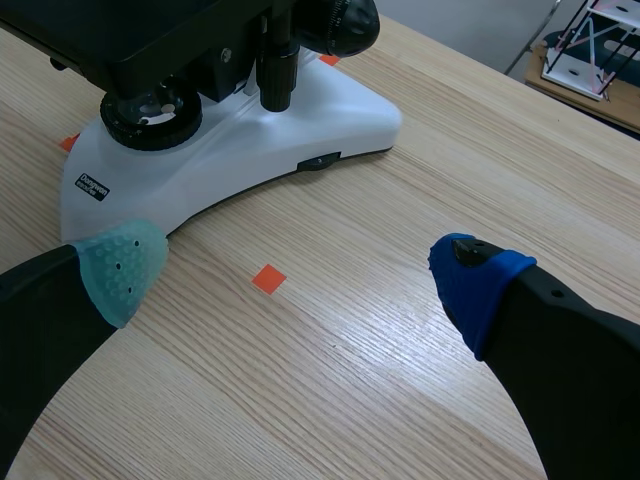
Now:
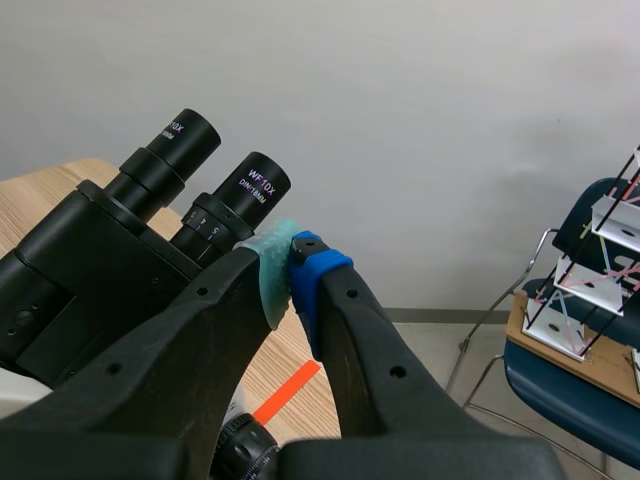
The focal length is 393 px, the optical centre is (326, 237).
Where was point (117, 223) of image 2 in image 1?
out of view
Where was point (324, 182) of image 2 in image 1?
out of view
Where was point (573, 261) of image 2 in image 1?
out of view
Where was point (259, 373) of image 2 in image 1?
hidden
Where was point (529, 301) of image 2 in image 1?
[549, 50]
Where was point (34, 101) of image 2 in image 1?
out of view
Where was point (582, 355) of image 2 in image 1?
[600, 94]
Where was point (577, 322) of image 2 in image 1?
[597, 67]
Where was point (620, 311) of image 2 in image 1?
out of view
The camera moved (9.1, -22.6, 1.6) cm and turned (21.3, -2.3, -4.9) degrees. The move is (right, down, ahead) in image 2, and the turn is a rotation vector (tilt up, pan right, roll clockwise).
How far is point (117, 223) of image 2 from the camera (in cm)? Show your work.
Same point in image 1: out of view, so can't triangulate
Depth by eye ≈ 16.2 cm
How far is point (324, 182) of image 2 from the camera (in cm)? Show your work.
Same point in image 1: out of view, so can't triangulate
Depth by eye ≈ 116.4 cm
